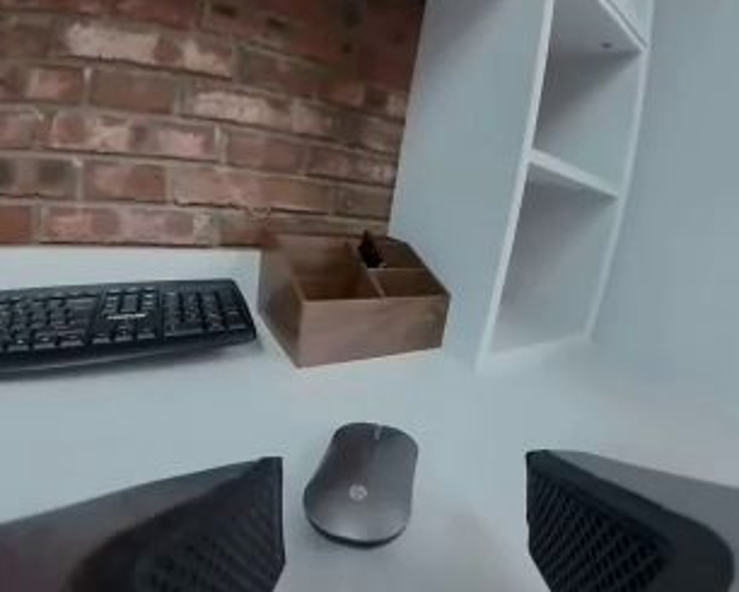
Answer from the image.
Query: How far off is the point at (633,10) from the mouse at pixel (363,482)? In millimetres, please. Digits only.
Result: 683
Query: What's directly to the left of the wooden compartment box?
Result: a black keyboard
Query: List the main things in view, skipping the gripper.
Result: keyboard, mouse, wooden organizer, white shelves, brick wall, white desk
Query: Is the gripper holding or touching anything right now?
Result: no, the jaws are open and empty
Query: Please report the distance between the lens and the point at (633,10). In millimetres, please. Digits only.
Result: 371
